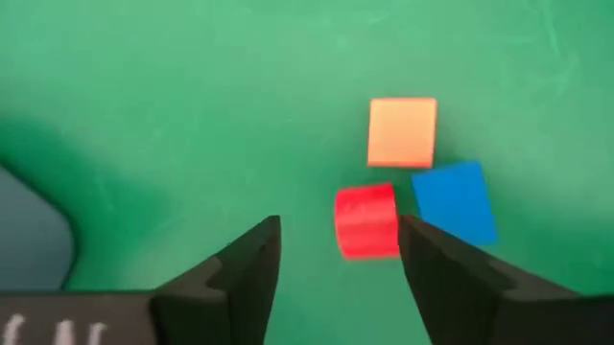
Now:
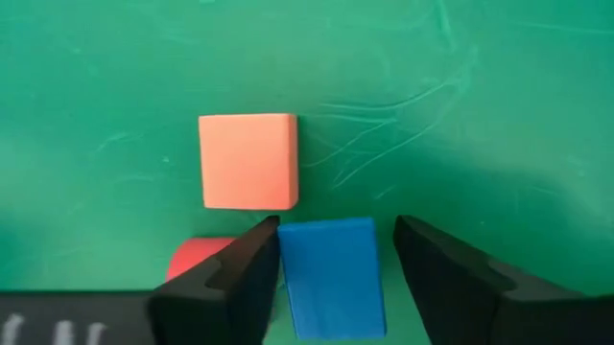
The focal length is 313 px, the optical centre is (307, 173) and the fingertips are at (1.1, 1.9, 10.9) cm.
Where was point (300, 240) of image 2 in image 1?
[427, 182]
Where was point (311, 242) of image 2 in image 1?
[435, 183]
